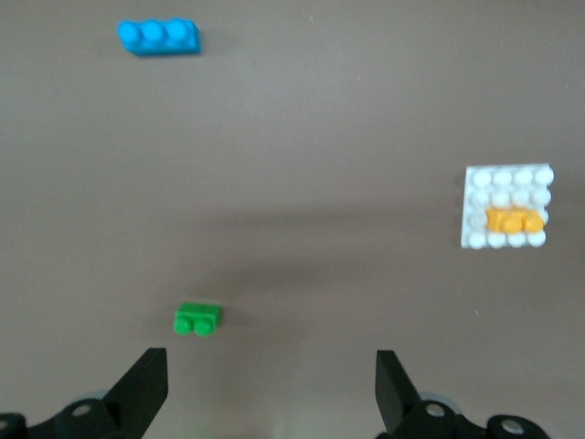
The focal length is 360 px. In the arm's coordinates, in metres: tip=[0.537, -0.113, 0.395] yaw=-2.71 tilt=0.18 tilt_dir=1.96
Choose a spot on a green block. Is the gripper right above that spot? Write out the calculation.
Green block: pixel (197, 317)
Spot straight below the gripper: (290, 196)
Offset right in the image ≈ -0.149 m
Offset up in the image ≈ -0.182 m
Image right, in the arm's axes = (cos(yaw), sin(yaw)) = (cos(-2.71), sin(-2.71)) = (-0.908, -0.418)
Image up, in the arm's axes = (-sin(yaw), cos(yaw)) = (0.418, -0.908)
Move = offset right * image right + offset up * image up = -0.149 * (-0.908, -0.418) + (-0.182) * (0.418, -0.908) = (0.059, 0.228) m
New position = tip + move = (0.537, -0.113) + (0.059, 0.228) = (0.596, 0.115) m
Distance to move = sqrt(0.059^2 + 0.228^2) = 0.236 m
Lined up (within 0.02 m)? 0.236 >= 0.02, so no
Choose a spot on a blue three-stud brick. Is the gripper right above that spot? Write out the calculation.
Blue three-stud brick: pixel (175, 36)
Spot straight below the gripper: (290, 196)
Offset right in the image ≈ -0.144 m
Offset up in the image ≈ 0.224 m
Image right, in the arm's axes = (cos(yaw), sin(yaw)) = (cos(-2.71), sin(-2.71)) = (-0.908, -0.418)
Image up, in the arm's axes = (-sin(yaw), cos(yaw)) = (0.418, -0.908)
Move = offset right * image right + offset up * image up = -0.144 * (-0.908, -0.418) + 0.224 * (0.418, -0.908) = (0.224, -0.143) m
New position = tip + move = (0.537, -0.113) + (0.224, -0.143) = (0.761, -0.256) m
Distance to move = sqrt(0.224^2 + (-0.143)^2) = 0.266 m
Lined up (within 0.02 m)? 0.266 >= 0.02, so no
